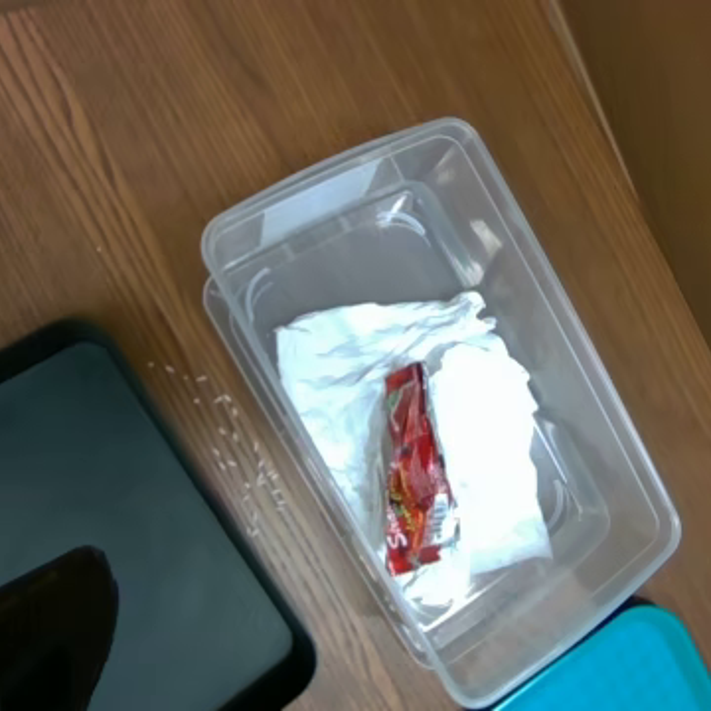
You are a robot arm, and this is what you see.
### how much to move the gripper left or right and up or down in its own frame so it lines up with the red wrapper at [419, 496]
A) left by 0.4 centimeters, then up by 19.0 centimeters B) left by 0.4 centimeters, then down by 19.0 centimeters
B

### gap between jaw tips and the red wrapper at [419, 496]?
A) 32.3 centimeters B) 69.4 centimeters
A

